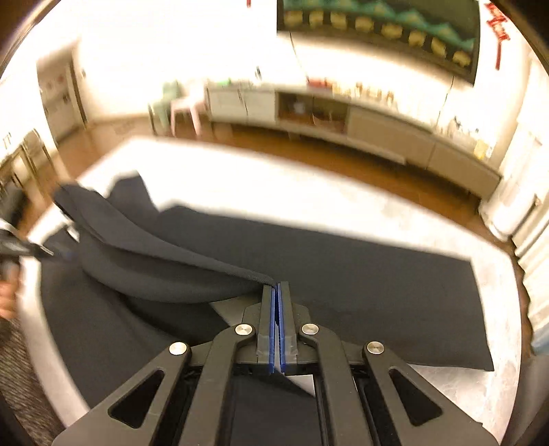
Operator: Check whether the distance from the camera to pixel (442,332) is below 91 mm. Format: JSON
Robot: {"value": false}
Operator: Measure how far pixel (166,369) and pixel (321,227) are from each other. Give it in millimetres. Format: JSON
Robot: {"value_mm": 371}
Operator: which one closer to camera, pixel (240,332) or pixel (351,232)? Format: JSON
Robot: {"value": "pixel (240,332)"}
Operator: How far into the scene is pixel (166,369), counting from the camera, in millimetres? Format: JSON
Robot: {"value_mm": 53}
Operator: Work out how far pixel (252,364) is from the camera's viewpoint. Give it in millimetres. Format: JSON
Robot: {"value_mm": 67}
Operator: Give me the range from the camera to pixel (321,227). Give it in millimetres. Format: JSON
Robot: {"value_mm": 398}
